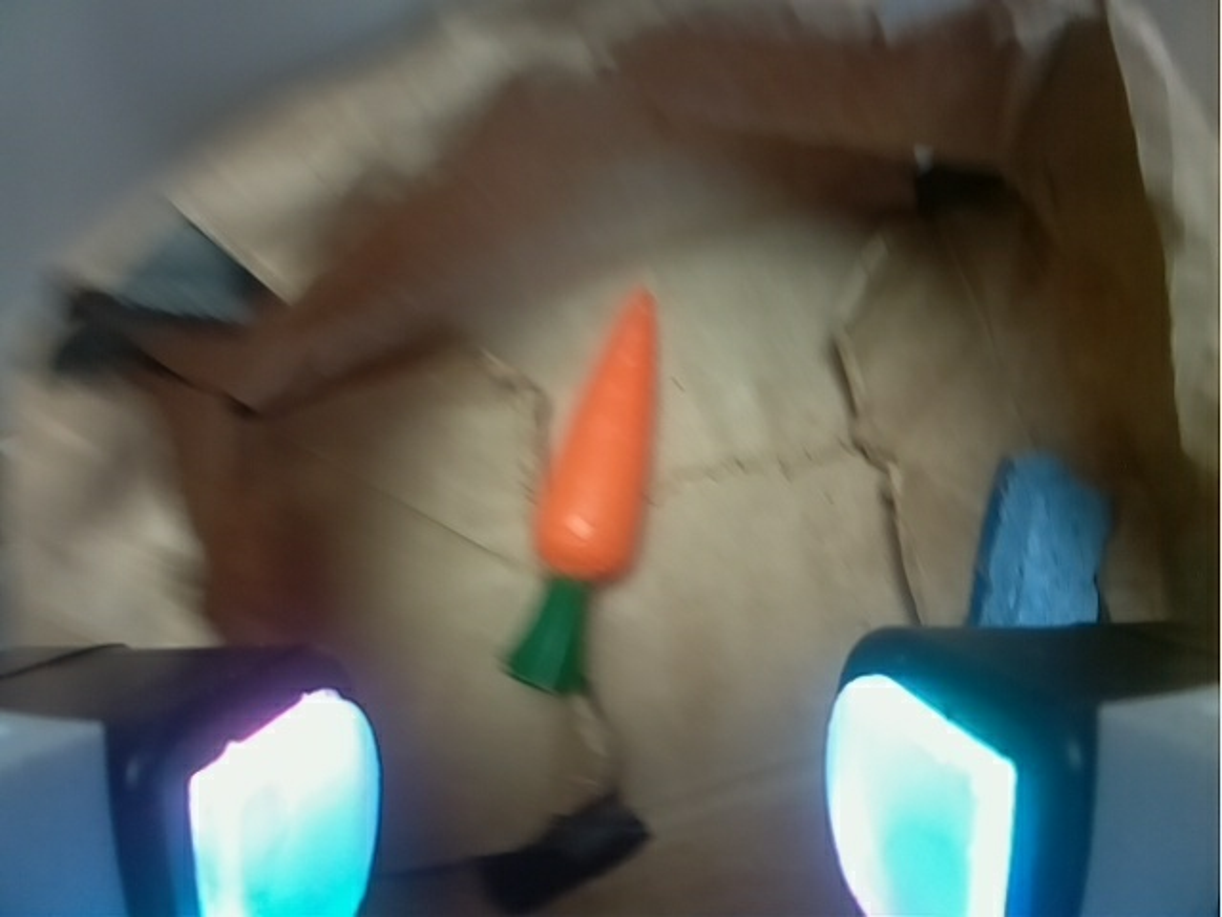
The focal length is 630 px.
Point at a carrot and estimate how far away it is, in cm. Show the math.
Position in the image: (602, 449)
Opposite edges: (545, 476), (646, 507)
Span in pixels = sqrt((646 - 545)^2 + (507 - 476)^2) = 106 px
Real span: about 3.1 cm
Distance from the camera = focal length * real span / span in pixels = 630 * 3.1 / 106 = 18.4 cm
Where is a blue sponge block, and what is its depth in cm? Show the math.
Position in the image: (1041, 545)
Opposite edges: (981, 537), (1105, 548)
Span in pixels = sqrt((1105 - 981)^2 + (548 - 537)^2) = 124 px
Real span: about 3.3 cm
Distance from the camera = focal length * real span / span in pixels = 630 * 3.3 / 124 = 16.8 cm
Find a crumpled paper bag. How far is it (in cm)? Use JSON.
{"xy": [365, 480], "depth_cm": 20.3}
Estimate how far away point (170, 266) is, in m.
0.11
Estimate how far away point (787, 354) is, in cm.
20.4
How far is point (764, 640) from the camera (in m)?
0.19
